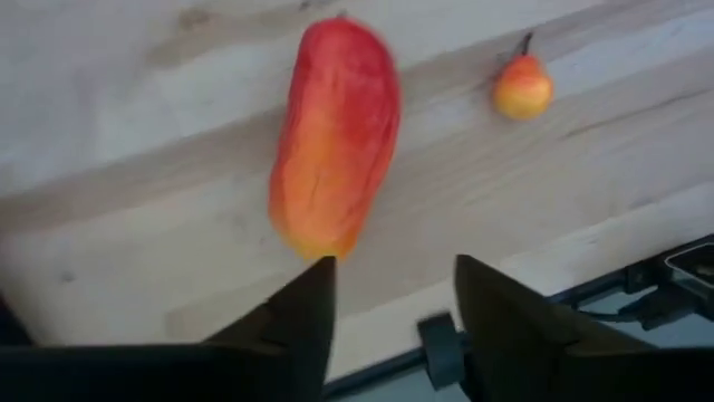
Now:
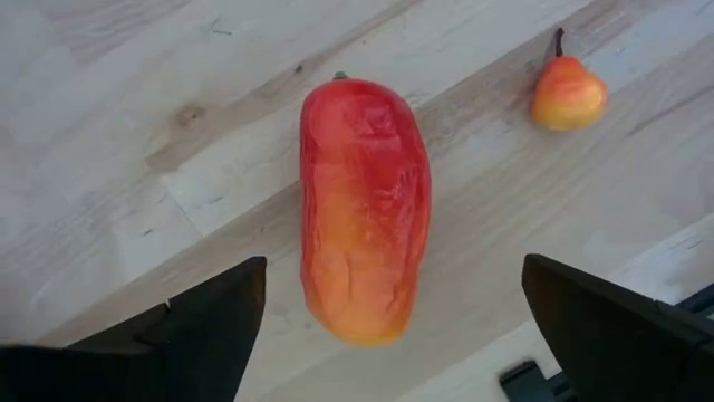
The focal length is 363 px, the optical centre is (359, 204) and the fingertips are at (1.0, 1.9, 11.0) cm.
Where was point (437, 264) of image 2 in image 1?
[385, 212]
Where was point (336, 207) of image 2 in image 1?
[316, 124]
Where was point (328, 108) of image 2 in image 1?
[327, 38]
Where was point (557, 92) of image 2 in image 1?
[516, 81]
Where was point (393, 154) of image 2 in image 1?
[373, 92]
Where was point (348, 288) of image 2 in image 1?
[311, 199]
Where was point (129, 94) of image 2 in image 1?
out of view
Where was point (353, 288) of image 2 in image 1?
[315, 200]
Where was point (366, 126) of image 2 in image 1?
[356, 62]
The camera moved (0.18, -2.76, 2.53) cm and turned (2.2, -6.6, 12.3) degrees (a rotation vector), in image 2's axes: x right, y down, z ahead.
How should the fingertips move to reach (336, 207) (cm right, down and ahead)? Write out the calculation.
Match in image 1: (316, 124)
Lens distortion: small
Without the rotation = (316, 124) rotated by (-2.2, 6.6, -12.3) degrees = (344, 145)
Parallax in y = 145 - 207 = -62 px
Pixels from centre = 145 - 204 = -59 px
Depth = (focal length × move down - pixels from centre × move ahead) / parallax = (363 × (-2.76) - (-59) × 2.53) / (-62) = (-1001.88 - (-149.27)) / (-62) = -852.61 / (-62) = 13.8 cm
Right of the camera = (x - centre x) × depth / focal length = (336 - 359) × 13.8 / 363 = -0.9 cm
Down from the camera = (y - centre y) × depth / focal length = (207 - 204) × 13.8 / 363 = 0.1 cm
Offset = (right, down, depth) - fingertips = (-0.9, 0.1, 13.8) - (1.0, 1.9, 11.0) = (-1.9, -1.8, 2.8) cm
Between the fingers? no
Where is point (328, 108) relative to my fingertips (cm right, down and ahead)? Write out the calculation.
Match in image 1: (327, 38)
Lens distortion: small
Without the rotation = (327, 38) rotated by (-2.2, 6.6, -12.3) degrees = (336, 62)
Parallax in y = 62 - 108 = -46 px
Pixels from centre = 62 - 204 = -142 px
Depth = (focal length × move down - pixels from centre × move ahead) / parallax = (363 × (-2.76) - (-142) × 2.53) / (-46) = (-1001.88 - (-359.26)) / (-46) = -642.62 / (-46) = 14.0 cm
Right of the camera = (x - centre x) × depth / focal length = (328 - 359) × 14.0 / 363 = -1.2 cm
Down from the camera = (y - centre y) × depth / focal length = (108 - 204) × 14.0 / 363 = -3.7 cm
Offset = (right, down, depth) - fingertips = (-1.2, -3.7, 14.0) - (1.0, 1.9, 11.0) = (-2.2, -5.6, 3.0) cm
Between the fingers? no
